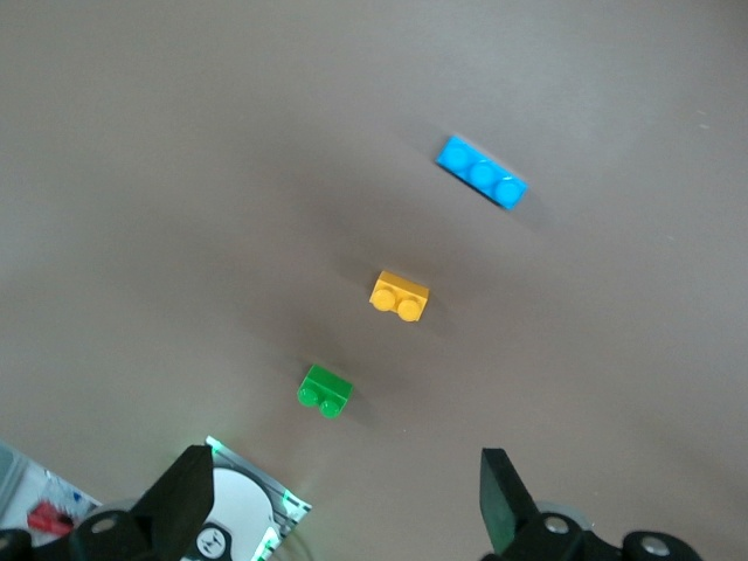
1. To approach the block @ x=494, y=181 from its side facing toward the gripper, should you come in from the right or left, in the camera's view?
left
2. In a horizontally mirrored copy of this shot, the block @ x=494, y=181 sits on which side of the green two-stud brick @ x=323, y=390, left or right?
left
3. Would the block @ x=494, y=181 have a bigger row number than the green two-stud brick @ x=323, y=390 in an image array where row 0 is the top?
no
